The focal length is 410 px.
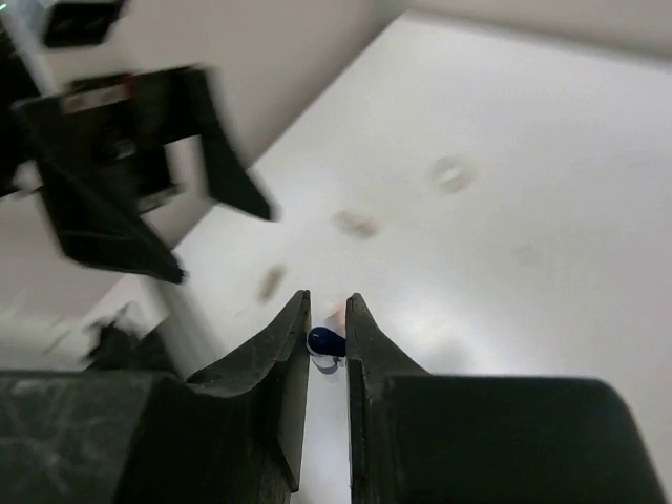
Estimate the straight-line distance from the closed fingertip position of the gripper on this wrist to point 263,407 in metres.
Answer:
0.087

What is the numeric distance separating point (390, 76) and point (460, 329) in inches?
19.87

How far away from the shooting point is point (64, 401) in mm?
33

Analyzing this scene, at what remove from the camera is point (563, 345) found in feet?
1.386

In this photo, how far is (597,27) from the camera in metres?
0.547

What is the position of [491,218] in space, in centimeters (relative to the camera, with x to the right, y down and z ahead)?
(18.9, -3.9, 53.0)

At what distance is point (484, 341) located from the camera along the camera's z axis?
460mm

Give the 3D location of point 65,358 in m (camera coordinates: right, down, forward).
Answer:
(-0.376, 0.147, 0.548)

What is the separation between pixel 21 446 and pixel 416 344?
1.597 ft

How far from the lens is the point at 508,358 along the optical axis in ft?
1.446

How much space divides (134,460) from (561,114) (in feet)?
2.102

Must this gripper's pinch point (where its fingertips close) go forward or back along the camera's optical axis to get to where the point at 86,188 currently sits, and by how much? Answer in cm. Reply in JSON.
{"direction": "forward", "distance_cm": 8.4}

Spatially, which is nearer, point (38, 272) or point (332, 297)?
point (332, 297)

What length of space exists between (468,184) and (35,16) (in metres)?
0.488

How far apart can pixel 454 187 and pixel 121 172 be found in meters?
0.427

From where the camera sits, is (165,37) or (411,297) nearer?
(411,297)

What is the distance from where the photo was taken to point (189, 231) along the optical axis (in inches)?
32.30

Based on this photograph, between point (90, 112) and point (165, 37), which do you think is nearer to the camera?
point (90, 112)

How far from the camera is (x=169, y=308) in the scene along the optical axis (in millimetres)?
736

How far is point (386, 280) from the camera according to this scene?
55.6cm

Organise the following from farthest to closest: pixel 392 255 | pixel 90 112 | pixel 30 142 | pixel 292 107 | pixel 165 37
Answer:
pixel 292 107 → pixel 165 37 → pixel 392 255 → pixel 90 112 → pixel 30 142

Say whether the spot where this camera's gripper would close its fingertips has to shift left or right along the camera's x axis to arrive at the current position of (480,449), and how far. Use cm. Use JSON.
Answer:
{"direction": "right", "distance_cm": 1.6}

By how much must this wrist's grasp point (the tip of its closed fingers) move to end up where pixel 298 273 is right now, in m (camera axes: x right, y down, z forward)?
(-0.065, 0.018, 0.485)

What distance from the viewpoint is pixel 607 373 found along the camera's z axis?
394mm

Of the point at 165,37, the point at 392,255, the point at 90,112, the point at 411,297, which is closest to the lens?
the point at 90,112

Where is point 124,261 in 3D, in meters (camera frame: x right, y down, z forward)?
(-0.137, 0.008, 0.253)

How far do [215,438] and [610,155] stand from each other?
577mm
